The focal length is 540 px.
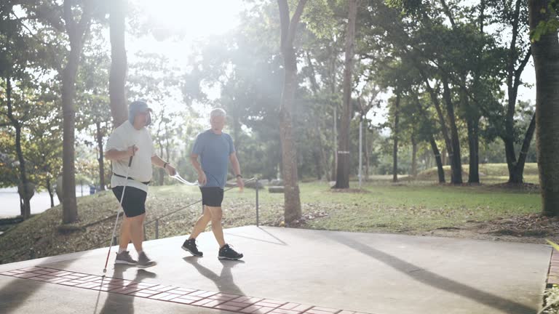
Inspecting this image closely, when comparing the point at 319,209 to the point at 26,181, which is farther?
the point at 26,181

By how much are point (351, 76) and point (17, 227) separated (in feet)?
56.0

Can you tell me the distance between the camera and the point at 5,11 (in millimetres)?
17672

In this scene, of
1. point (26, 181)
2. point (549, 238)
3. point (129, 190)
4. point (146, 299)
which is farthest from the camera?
point (26, 181)

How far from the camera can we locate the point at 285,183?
1266 cm

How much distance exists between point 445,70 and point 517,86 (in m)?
3.56

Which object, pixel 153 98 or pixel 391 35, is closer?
pixel 391 35

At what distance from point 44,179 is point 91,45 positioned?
2201 centimetres

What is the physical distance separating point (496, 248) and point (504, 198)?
12.1 m

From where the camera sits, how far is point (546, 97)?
10836 millimetres

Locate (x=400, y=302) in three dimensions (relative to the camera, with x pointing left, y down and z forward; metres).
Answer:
(-1.06, 1.27, 4.71)

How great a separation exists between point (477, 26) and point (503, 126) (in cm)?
584

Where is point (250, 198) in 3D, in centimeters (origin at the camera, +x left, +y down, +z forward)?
(120, 170, 2191)

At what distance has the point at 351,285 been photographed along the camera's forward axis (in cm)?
541

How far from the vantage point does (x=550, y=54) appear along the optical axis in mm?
10727

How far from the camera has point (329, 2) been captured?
2361cm

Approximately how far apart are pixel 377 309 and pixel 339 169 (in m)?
20.6

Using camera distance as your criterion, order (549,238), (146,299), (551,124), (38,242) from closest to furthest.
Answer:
(146,299), (549,238), (551,124), (38,242)

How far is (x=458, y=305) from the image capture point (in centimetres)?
457

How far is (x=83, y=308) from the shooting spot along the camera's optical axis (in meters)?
4.65

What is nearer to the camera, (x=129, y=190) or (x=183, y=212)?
(x=129, y=190)

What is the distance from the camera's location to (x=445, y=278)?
5660mm

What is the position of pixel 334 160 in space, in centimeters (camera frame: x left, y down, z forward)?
(-472, 34, 4631)
